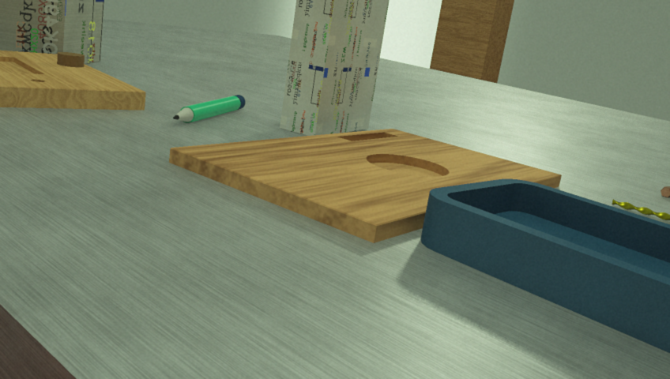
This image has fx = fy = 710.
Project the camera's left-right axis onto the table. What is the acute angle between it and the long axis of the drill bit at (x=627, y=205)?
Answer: 36°
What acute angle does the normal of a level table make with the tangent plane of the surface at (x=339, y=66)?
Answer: 0°
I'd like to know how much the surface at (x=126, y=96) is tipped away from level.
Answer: 90°
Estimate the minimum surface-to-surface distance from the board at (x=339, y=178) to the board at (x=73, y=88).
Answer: 0.12 metres
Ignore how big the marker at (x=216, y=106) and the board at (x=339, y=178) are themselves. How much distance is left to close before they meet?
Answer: 0.07 metres
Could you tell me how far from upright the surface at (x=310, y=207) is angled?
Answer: 0°
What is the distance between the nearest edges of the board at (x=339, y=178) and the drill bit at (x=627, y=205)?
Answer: 0.04 metres
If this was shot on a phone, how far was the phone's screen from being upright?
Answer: 15°
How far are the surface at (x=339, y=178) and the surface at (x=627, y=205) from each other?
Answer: 0.18 metres
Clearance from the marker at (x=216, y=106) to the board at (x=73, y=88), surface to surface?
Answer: 0.03 metres
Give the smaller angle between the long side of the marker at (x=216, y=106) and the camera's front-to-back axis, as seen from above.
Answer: 13°
